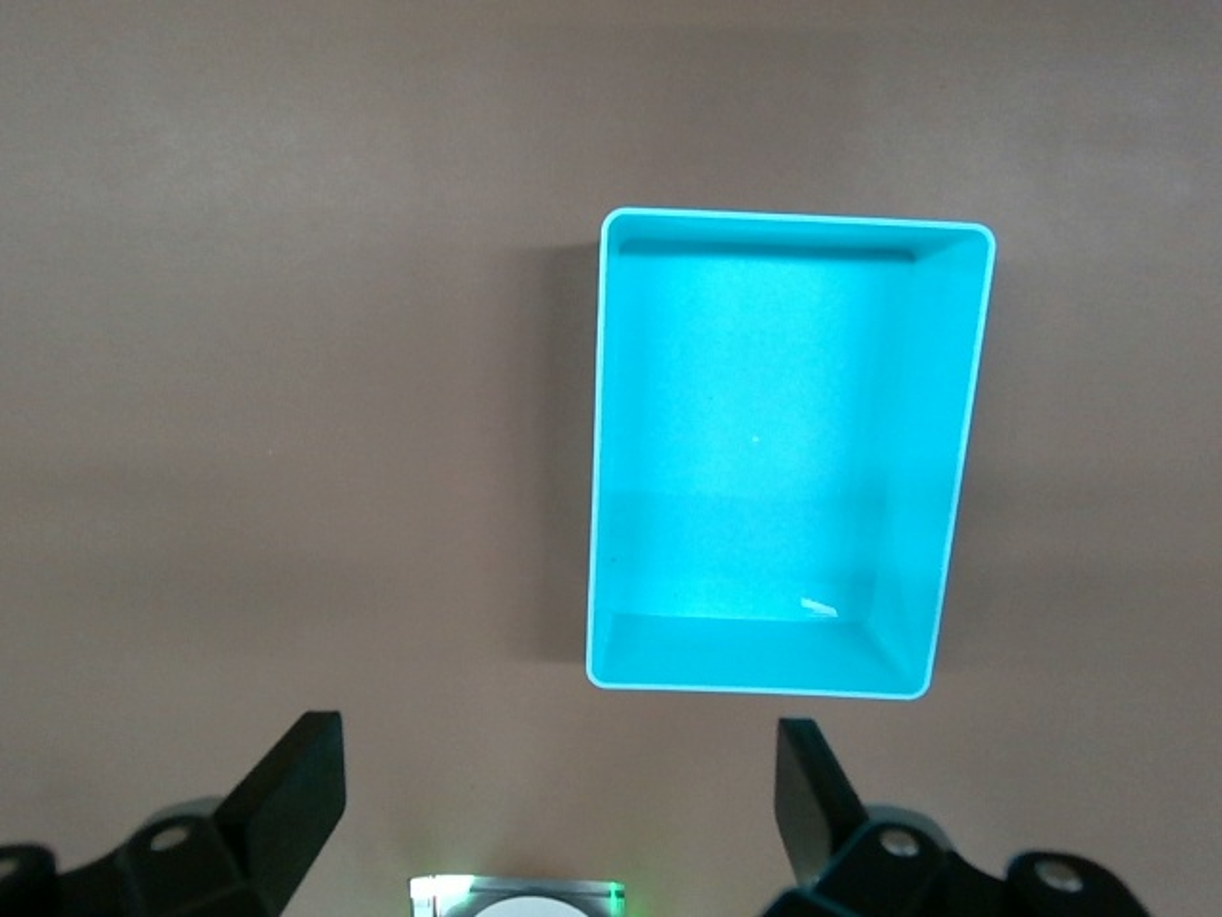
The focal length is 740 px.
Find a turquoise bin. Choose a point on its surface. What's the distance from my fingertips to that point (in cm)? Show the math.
Where the fingertips would meet: pixel (566, 731), depth ≈ 16.4 cm
Turquoise bin: pixel (791, 358), depth ≈ 57.4 cm
Forward = object depth - fingertip depth = 57.4 - 16.4 = 41.0 cm
Right of the fingertips ≈ 14.7 cm
Down from the fingertips ≈ -14.0 cm
Straight-line distance = √(forward² + right² + down²) = √(41.0² + 14.7² + (-14.0)²) = 45.8 cm
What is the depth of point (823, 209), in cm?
55.2
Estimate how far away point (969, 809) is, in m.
0.66
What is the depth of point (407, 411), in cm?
58.7
